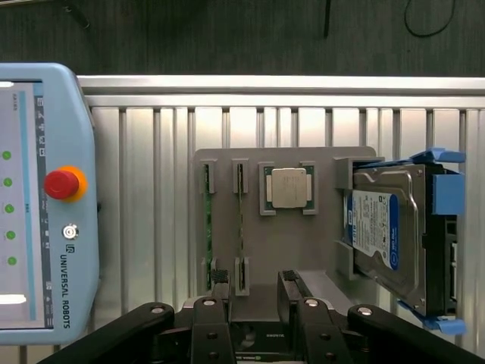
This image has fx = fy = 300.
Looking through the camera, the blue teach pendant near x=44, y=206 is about 30.9 cm away.
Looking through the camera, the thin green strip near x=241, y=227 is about 33.2 cm away.
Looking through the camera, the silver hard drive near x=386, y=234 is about 24.0 cm away.
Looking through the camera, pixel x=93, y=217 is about 31.1 cm away.
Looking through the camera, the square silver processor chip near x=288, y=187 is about 32.6 cm away.
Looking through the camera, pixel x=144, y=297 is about 34.7 cm away.
